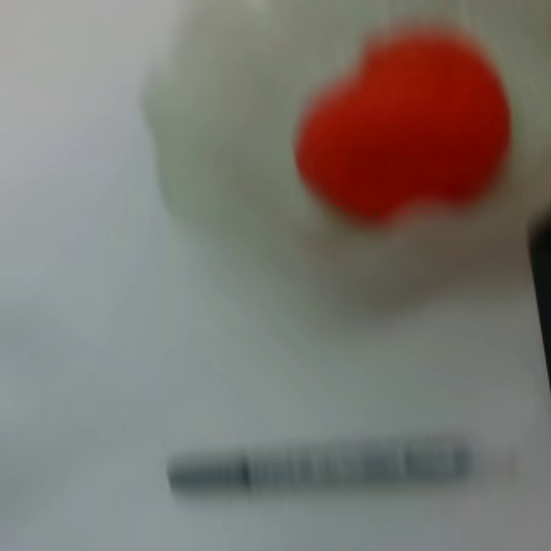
farther from camera: the orange or the plate?
Answer:
The plate
Ignore everything else; how wide is the orange? No need to be exact.
Answer:
8 cm
How far is the grey stick @ x=322, y=467 located from the orange @ x=406, y=122? No need to be exact.
Answer:
14 cm
i need the depth for the grey stick
No need to be exact.
Answer:
40 cm
